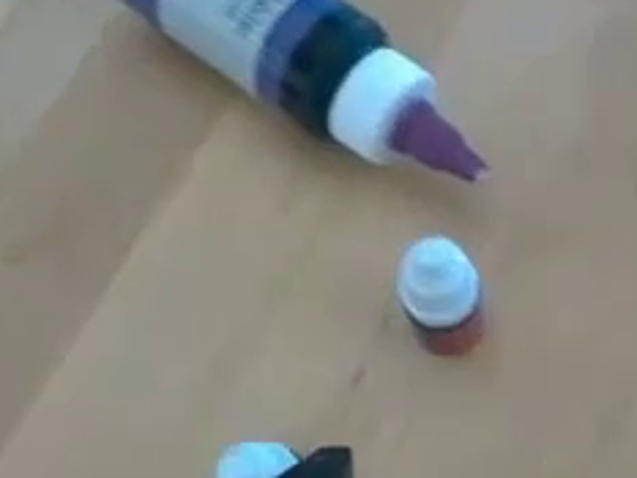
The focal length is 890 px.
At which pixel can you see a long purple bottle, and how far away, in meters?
(280, 31), 0.235 meters

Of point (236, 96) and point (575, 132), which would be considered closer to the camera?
point (575, 132)

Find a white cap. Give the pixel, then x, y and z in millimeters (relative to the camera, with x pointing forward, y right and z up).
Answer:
[438,288], at (193, 27, -11)

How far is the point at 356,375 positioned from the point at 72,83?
0.127 meters

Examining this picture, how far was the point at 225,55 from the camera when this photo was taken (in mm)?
244

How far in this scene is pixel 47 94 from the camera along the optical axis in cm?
28.1

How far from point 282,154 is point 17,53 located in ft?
0.303

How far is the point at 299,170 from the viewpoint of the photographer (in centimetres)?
25.5

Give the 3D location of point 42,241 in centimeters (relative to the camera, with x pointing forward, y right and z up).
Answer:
(26.1, -7.6, -0.2)

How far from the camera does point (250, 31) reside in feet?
0.779

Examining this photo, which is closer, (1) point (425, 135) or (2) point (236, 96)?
(1) point (425, 135)

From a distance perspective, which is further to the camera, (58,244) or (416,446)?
(58,244)

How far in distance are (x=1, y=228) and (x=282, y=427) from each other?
10.3 centimetres

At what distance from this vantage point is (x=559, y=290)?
0.227 meters

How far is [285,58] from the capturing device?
23.4 centimetres

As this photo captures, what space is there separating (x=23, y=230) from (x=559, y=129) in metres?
0.154

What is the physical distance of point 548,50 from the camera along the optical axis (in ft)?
0.842

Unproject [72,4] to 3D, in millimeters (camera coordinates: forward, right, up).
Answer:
(293, -75, 72)

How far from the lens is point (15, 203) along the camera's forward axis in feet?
0.877
